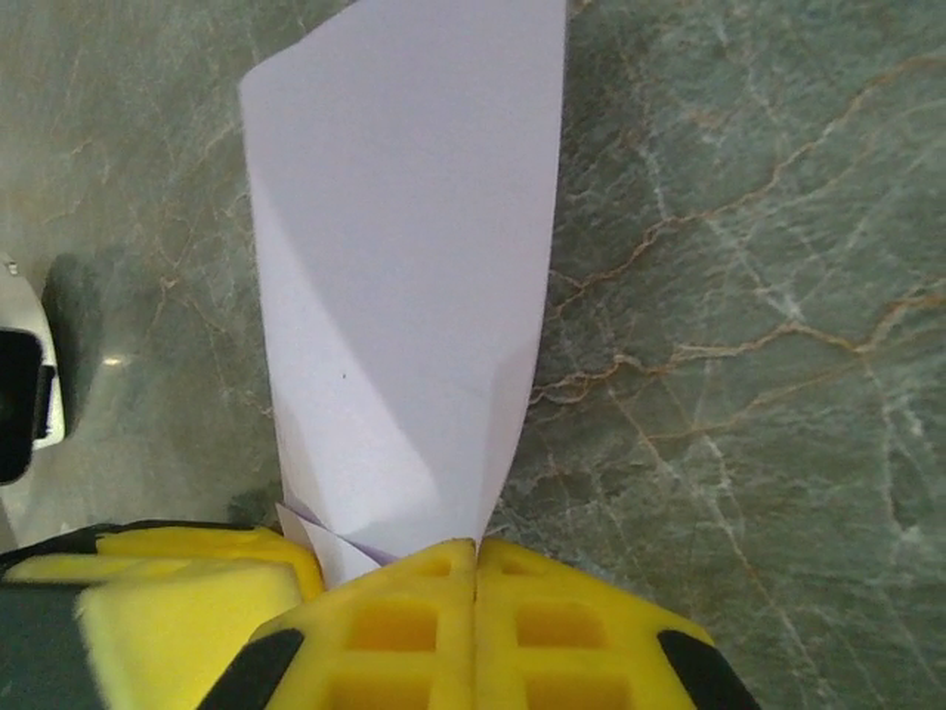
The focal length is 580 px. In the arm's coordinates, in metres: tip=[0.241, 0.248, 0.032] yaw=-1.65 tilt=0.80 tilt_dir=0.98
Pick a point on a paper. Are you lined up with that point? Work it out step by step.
Paper: pixel (401, 266)
Spot straight below the gripper: (543, 535)
Gap right in the image ≈ -0.034 m
Gap up in the image ≈ 0.049 m
Image right, in the arm's axes = (cos(yaw), sin(yaw)) = (cos(-1.65), sin(-1.65)) = (-0.079, -0.997)
Image up, in the arm's axes = (-sin(yaw), cos(yaw)) = (0.997, -0.079)
Move = gap right · image right + gap up · image up = -0.034 · (-0.079, -0.997) + 0.049 · (0.997, -0.079) = (0.052, 0.030) m
Goal = tip + move = (0.241, 0.248) + (0.052, 0.030) = (0.293, 0.278) m
Length of the move = √(0.052² + 0.030²) = 0.060 m
Lined up (within 0.02 m)? 0.060 ≥ 0.02, so no
